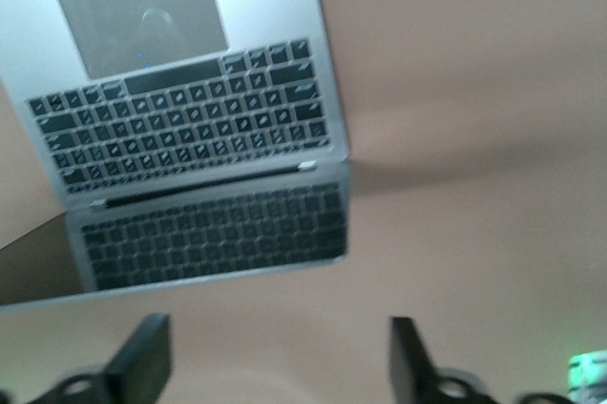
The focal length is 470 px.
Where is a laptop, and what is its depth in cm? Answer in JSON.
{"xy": [167, 76], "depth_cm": 42.5}
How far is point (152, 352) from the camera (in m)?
0.139
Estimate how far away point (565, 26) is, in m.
0.400
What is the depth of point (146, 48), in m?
0.417
